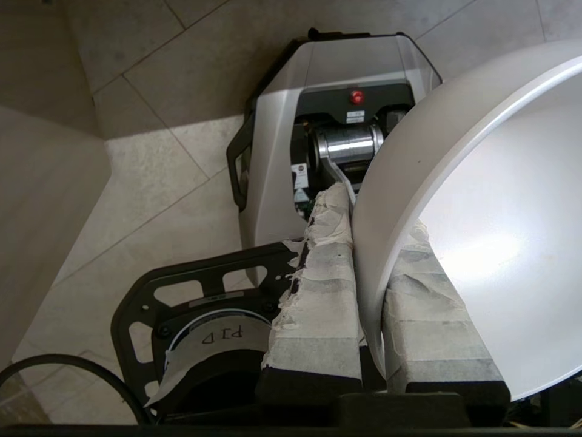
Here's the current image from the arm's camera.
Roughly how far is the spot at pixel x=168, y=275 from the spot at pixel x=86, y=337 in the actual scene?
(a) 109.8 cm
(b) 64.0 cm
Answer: (a)
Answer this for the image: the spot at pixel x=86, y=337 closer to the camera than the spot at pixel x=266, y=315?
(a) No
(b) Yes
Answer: (a)
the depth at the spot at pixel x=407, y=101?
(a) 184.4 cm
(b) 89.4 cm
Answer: (b)
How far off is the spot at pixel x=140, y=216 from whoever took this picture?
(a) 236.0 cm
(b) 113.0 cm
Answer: (b)
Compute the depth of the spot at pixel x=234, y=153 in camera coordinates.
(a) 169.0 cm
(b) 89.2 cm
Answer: (b)
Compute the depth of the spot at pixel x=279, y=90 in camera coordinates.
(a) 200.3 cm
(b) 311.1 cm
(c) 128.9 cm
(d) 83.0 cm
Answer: (d)
